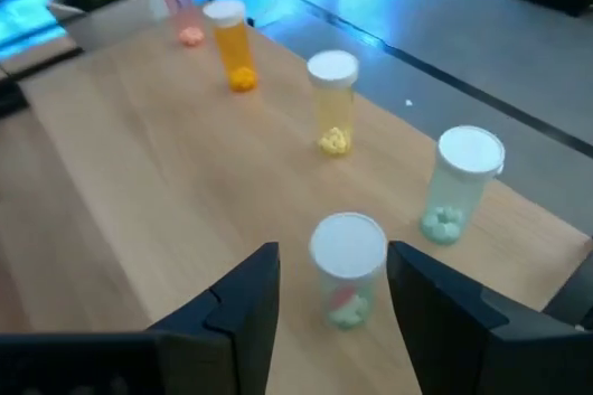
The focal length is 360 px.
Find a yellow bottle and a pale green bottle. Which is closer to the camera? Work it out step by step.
Yellow bottle: at (330, 99), depth ≈ 19.9 cm
Pale green bottle: at (457, 184), depth ≈ 15.4 cm
Comparison: 15.4 < 19.9
Answer: pale green bottle
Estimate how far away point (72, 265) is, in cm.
37.1
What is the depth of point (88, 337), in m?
0.035
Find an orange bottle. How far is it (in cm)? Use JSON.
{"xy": [232, 43], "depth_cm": 25.5}
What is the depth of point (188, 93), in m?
0.289
